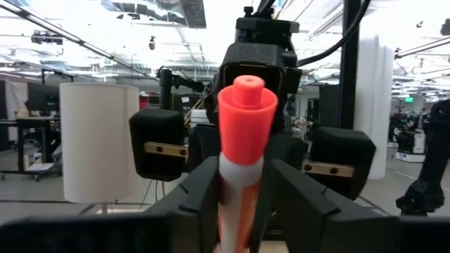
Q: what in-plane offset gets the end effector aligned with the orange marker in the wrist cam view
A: Jog 0.1 inches left and 1.5 inches up.
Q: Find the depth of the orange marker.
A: About 2.9 inches.
